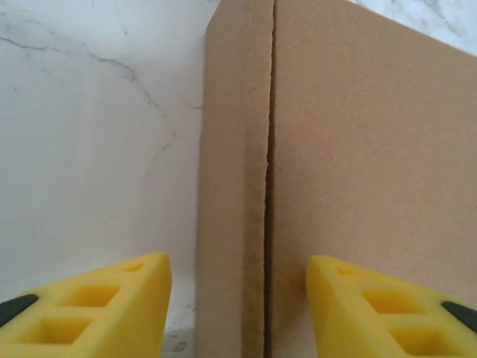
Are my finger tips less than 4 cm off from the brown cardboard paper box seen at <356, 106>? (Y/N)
N

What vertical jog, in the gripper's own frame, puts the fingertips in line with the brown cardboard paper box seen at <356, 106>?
up by 3.8 cm

